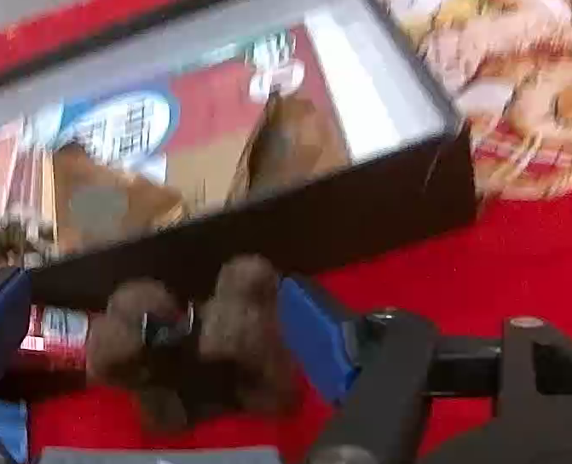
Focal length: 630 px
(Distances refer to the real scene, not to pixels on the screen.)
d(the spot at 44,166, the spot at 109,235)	12.2 cm
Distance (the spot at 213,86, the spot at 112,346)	19.4 cm
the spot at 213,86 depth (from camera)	33.6 cm
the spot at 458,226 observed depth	21.8 cm
